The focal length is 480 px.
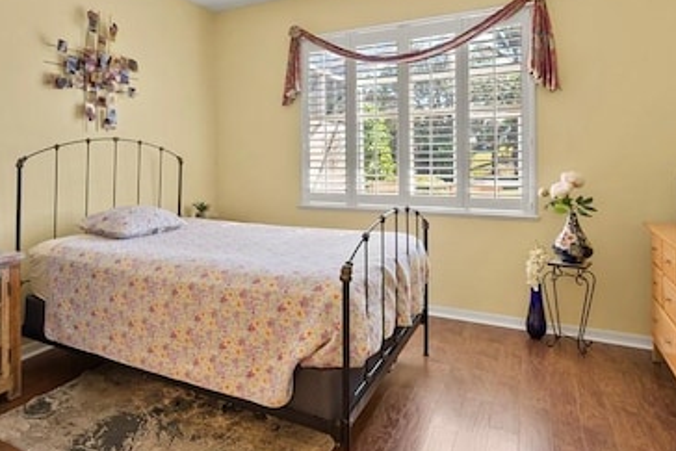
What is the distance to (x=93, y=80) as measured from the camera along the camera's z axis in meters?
3.27

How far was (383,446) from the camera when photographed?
2.44m

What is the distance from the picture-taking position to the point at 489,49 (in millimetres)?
3925

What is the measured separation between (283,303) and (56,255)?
149 cm

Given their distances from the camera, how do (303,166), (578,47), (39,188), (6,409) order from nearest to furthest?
1. (6,409)
2. (39,188)
3. (578,47)
4. (303,166)

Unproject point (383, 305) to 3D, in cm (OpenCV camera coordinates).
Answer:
(18, 36, 241)

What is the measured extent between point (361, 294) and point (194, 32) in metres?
3.47

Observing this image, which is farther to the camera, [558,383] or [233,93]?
[233,93]

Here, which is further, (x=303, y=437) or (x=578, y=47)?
(x=578, y=47)

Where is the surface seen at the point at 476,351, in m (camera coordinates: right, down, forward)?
(0.86, 0.81, 3.62)

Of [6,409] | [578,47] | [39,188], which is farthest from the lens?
[578,47]

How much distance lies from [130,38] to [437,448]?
350 cm

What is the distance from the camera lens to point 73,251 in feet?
8.56

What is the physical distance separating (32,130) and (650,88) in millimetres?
4183

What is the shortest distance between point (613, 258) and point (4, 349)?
3.94 metres

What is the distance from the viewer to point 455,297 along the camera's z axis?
13.9 feet

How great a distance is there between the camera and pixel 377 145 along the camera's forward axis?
4.33 m

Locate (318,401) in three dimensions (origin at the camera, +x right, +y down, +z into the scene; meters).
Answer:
(-0.11, 0.70, 2.10)

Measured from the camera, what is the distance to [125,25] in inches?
139

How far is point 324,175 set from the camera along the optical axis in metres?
4.55

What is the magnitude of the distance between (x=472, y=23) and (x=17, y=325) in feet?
12.6

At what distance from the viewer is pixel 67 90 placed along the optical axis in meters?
3.10

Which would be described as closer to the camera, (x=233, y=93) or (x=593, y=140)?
(x=593, y=140)
